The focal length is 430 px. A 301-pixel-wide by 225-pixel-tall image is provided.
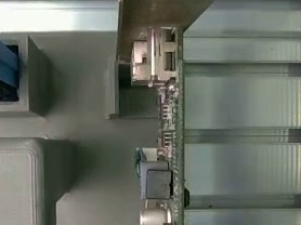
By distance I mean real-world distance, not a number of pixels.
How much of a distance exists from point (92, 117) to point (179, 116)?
0.139 m

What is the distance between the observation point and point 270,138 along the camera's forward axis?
26.0cm

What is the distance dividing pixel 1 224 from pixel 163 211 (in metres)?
0.049

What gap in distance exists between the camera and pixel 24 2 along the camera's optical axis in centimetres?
25.6

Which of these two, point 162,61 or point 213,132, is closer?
point 162,61

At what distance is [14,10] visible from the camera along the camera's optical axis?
25.6cm

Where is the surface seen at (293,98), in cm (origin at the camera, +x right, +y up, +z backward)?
(8.5, 0.8, -26.2)

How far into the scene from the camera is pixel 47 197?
0.111m

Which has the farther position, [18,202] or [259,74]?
[259,74]

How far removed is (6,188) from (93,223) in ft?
0.483

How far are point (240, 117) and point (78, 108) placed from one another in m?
0.097

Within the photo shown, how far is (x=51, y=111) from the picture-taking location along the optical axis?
0.813 ft

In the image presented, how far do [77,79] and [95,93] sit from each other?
1.4 centimetres

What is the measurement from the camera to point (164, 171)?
12.6cm

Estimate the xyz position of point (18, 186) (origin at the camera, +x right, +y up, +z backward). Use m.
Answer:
(-0.034, -0.019, -0.106)

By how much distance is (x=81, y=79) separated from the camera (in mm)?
251

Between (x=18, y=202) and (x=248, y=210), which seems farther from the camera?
(x=248, y=210)

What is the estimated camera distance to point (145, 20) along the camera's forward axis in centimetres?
11.5

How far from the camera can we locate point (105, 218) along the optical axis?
0.247 m

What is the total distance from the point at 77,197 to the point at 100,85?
0.219 feet

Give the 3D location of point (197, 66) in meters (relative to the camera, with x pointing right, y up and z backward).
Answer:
(0.028, 0.027, -0.260)
